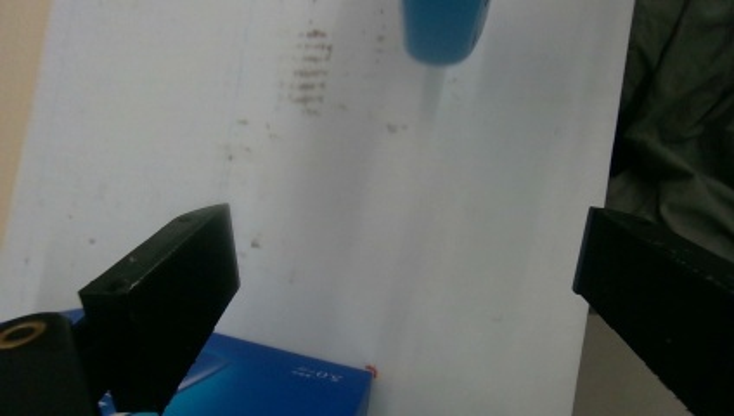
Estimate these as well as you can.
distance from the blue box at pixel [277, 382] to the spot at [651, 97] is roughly 432 millimeters
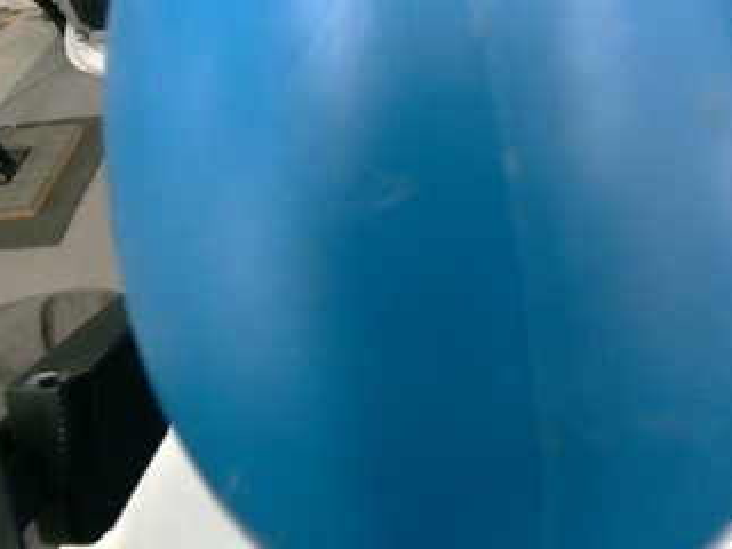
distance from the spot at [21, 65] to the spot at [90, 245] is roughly 1228 millimeters
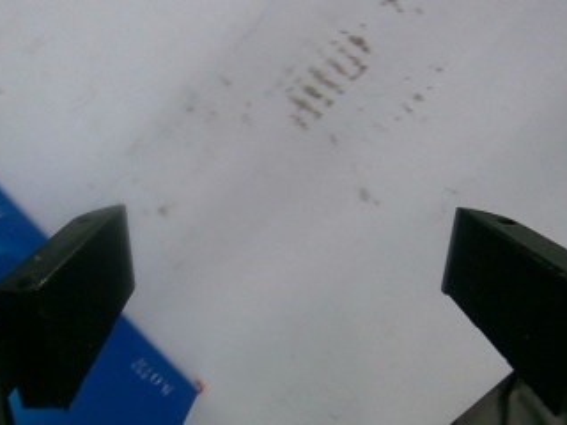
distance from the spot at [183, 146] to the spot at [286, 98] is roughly 80 millimeters
